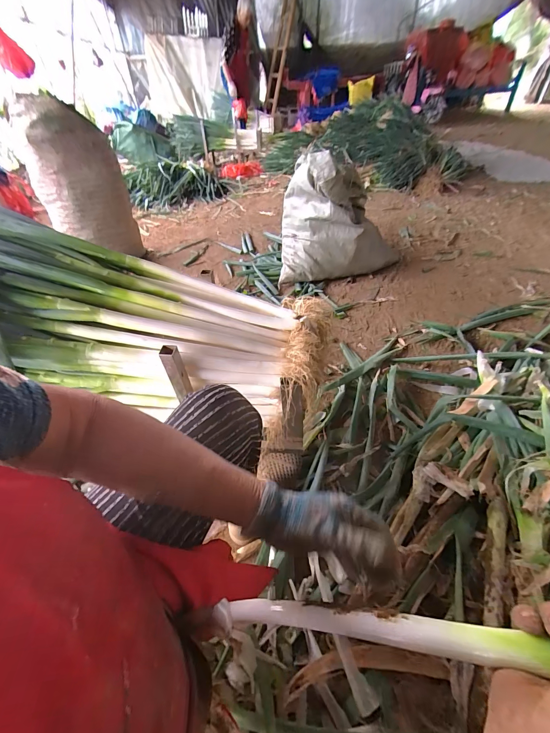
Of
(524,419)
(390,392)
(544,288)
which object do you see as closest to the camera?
(524,419)

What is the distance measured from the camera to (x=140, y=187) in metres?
2.293

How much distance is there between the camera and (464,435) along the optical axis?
0.740m

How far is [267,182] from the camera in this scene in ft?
8.458

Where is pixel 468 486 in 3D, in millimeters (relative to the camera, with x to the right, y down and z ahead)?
(377, 234, 616)

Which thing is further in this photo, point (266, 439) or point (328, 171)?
point (328, 171)

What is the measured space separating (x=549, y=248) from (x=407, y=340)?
1159mm

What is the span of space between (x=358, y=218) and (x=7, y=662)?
1588mm

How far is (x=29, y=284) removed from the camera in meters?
0.524

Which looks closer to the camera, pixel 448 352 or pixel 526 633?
pixel 526 633

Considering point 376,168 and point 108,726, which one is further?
point 376,168

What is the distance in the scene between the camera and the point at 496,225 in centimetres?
183.3

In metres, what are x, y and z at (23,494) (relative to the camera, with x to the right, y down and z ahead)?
(-0.155, 0.079, 0.194)

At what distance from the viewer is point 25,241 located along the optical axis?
1.918 feet

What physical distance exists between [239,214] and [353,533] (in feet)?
7.510

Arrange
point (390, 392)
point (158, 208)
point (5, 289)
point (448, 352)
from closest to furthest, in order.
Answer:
point (5, 289)
point (390, 392)
point (448, 352)
point (158, 208)

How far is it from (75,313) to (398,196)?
2.452m

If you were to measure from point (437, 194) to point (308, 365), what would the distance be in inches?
92.79

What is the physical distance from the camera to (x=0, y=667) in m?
0.134

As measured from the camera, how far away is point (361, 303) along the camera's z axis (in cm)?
133.4

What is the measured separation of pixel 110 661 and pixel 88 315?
0.491m

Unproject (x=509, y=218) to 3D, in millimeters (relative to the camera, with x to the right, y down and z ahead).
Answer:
(1411, -887, 1898)

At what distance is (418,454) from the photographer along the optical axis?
2.439 ft
